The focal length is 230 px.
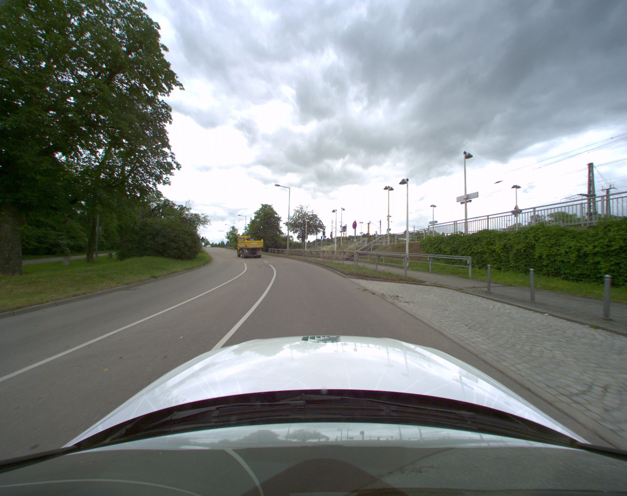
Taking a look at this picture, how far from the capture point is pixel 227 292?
27.9ft

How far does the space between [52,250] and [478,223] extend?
40.8 meters

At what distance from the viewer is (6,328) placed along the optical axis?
506cm

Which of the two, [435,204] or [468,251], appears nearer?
[468,251]

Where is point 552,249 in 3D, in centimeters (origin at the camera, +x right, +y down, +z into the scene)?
(1091, 14, 1091)

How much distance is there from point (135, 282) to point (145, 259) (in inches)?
282

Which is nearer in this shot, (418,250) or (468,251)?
(468,251)

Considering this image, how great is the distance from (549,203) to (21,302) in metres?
20.8

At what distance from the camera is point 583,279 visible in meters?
9.89

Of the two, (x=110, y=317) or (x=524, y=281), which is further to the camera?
(x=524, y=281)

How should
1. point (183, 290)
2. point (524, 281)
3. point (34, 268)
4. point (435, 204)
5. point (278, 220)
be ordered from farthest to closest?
point (278, 220) > point (435, 204) > point (34, 268) > point (524, 281) > point (183, 290)

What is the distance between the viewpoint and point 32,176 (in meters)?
9.78

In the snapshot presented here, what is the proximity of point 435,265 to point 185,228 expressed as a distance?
22.5m

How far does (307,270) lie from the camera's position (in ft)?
53.5

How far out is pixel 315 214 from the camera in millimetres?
40938

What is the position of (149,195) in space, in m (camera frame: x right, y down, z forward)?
(-11.40, -3.41, 15.85)

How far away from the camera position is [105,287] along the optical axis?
371 inches

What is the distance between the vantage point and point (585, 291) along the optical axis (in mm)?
8227

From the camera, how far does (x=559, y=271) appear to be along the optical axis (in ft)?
35.6

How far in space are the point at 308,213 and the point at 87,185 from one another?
32901 millimetres

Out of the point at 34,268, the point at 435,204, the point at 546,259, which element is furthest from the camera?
the point at 435,204

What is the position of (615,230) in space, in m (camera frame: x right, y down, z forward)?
(11.47, -0.61, 9.03)

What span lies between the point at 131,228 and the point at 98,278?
33.4 feet
